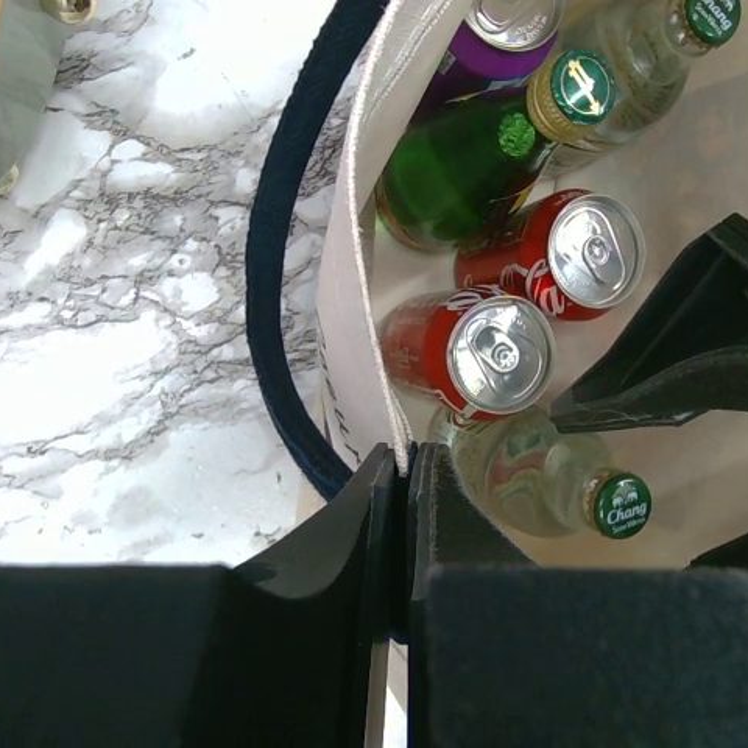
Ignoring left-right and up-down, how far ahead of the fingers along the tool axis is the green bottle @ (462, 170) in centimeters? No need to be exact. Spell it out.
sixteen centimetres

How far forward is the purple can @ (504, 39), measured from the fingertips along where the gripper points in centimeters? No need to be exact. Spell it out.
twenty-one centimetres

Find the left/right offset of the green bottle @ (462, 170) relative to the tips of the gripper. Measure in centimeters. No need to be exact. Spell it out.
right two centimetres

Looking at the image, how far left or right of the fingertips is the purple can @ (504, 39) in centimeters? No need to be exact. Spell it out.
right four centimetres

